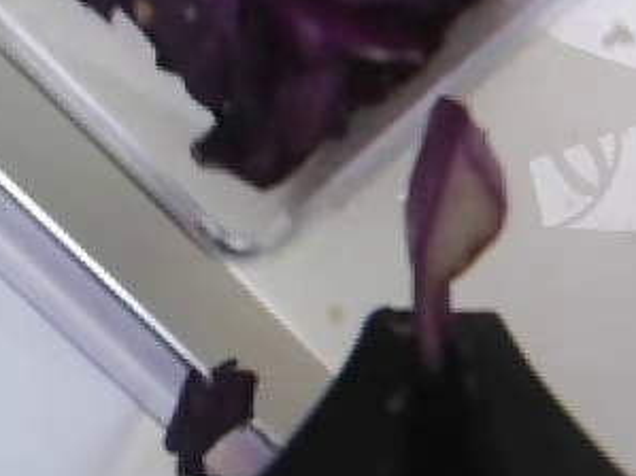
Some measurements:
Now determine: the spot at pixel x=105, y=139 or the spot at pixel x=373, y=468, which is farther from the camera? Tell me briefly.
The spot at pixel x=105, y=139 is more distant.
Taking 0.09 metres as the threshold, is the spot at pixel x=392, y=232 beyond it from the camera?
Yep.
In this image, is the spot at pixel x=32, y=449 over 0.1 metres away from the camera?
Yep.
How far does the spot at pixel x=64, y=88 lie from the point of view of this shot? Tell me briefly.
The camera is 0.211 metres from the spot at pixel x=64, y=88.
